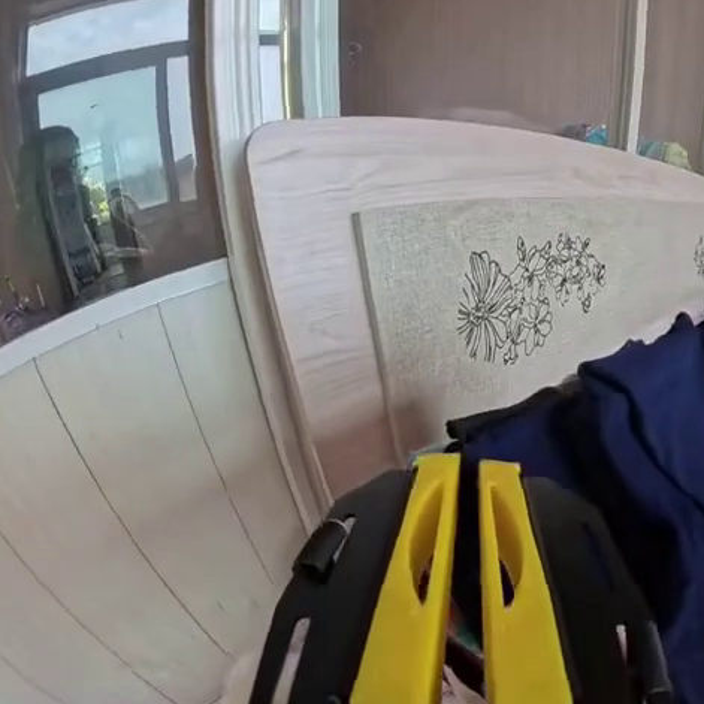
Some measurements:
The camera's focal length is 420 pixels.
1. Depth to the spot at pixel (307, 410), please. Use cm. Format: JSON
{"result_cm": 53.6}
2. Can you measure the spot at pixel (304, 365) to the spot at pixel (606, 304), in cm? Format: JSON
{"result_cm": 62.1}
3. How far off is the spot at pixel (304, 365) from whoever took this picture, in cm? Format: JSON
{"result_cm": 51.8}
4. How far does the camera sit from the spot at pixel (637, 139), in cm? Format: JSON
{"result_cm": 82.4}
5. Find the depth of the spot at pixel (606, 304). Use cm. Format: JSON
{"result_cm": 75.5}
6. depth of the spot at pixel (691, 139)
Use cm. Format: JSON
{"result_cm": 101.0}
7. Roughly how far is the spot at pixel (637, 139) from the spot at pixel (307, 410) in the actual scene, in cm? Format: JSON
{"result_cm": 98.3}
